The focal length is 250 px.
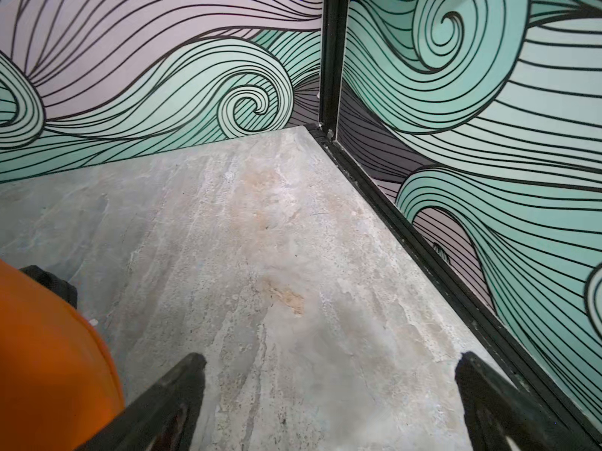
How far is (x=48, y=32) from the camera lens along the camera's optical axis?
346 millimetres

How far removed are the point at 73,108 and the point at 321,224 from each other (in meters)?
0.40

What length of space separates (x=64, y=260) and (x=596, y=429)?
551mm

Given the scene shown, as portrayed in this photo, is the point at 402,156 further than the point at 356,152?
No

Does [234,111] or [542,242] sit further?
[234,111]

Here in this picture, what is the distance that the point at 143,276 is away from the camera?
0.28 meters

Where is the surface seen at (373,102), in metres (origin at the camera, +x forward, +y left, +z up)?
(0.396, -0.117, 0.184)

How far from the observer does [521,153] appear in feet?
0.71

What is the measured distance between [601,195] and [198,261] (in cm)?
36.8

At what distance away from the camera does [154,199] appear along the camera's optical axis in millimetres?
364

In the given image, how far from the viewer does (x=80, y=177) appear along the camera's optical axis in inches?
15.47

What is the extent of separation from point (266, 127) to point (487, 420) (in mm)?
527

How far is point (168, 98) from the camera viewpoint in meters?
0.43

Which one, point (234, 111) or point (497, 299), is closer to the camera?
point (497, 299)

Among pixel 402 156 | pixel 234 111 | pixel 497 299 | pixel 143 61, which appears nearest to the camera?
pixel 497 299

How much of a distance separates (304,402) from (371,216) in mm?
218

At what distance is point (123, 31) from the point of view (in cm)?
36.6

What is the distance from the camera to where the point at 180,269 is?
0.939 ft

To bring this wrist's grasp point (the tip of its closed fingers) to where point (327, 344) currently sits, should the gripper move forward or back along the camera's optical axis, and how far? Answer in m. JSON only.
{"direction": "forward", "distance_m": 0.138}

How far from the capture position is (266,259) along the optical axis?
293mm

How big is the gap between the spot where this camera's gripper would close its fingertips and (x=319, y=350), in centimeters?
14.6

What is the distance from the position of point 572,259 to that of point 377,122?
0.959 ft

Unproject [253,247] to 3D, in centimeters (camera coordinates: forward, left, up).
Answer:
(30.7, 5.4, -2.4)

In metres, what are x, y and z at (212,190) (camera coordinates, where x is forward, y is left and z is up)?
(0.378, 0.125, 0.048)

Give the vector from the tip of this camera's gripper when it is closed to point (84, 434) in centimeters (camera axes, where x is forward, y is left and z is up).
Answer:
(3.1, 10.8, -3.9)

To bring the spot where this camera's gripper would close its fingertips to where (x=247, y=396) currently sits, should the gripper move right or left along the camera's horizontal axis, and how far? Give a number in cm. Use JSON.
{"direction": "left", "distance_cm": 5.2}

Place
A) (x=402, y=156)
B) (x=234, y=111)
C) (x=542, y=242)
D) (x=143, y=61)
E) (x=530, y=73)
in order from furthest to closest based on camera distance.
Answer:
1. (x=234, y=111)
2. (x=143, y=61)
3. (x=402, y=156)
4. (x=542, y=242)
5. (x=530, y=73)
